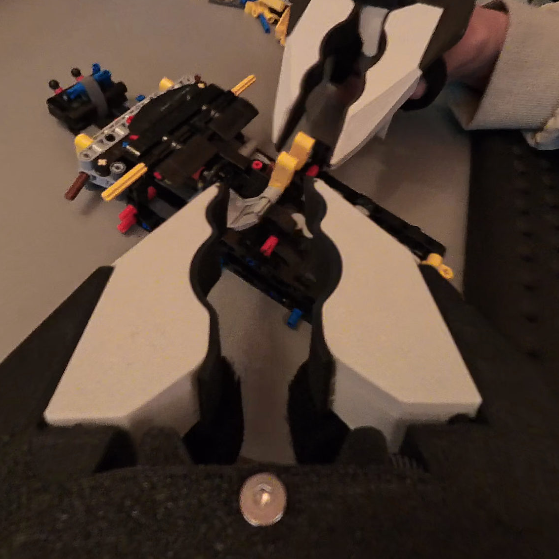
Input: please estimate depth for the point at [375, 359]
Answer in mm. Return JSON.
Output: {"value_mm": 75}
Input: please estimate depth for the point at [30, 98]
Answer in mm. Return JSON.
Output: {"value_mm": 222}
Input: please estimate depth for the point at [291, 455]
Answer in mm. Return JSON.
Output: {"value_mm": 176}
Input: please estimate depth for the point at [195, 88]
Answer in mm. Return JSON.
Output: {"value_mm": 201}
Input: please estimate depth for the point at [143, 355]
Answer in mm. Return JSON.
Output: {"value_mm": 75}
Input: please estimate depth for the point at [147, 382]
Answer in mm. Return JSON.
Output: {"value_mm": 71}
